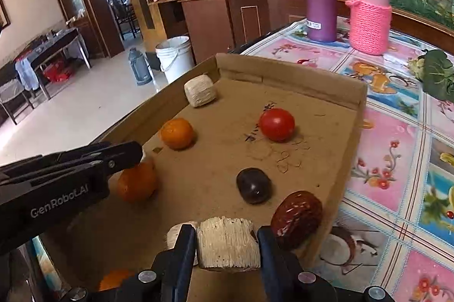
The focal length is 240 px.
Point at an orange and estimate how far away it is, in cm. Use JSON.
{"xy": [137, 181], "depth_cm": 18.0}
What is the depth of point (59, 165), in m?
0.105
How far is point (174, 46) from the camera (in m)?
1.816
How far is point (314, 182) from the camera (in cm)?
18.5
